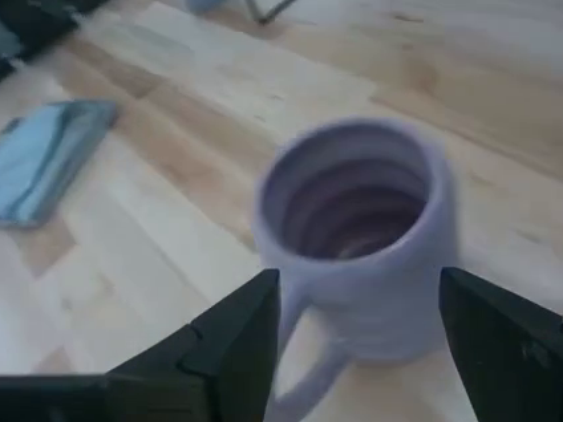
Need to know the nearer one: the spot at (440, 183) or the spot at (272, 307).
the spot at (272, 307)
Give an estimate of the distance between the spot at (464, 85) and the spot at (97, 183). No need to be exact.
34 cm
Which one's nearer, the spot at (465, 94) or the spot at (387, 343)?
the spot at (387, 343)
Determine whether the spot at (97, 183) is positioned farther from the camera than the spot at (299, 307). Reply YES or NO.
YES
